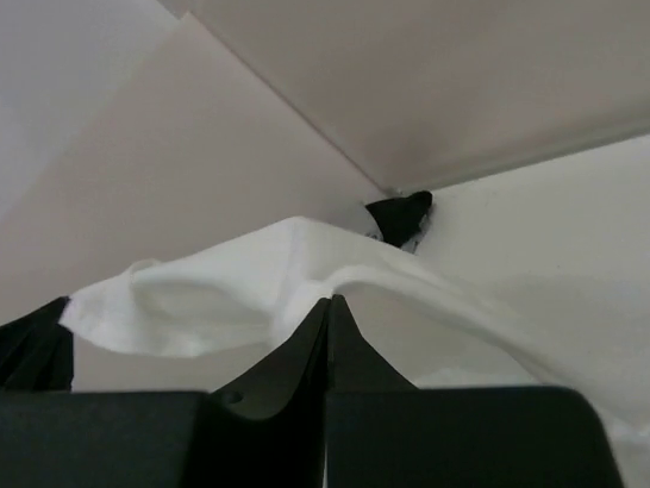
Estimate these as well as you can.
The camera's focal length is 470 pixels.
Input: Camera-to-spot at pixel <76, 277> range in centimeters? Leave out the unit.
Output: 76.2
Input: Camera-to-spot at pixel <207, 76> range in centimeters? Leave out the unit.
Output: 90.2
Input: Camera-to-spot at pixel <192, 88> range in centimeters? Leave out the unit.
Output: 88.5
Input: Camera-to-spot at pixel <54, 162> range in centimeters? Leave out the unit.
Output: 75.9
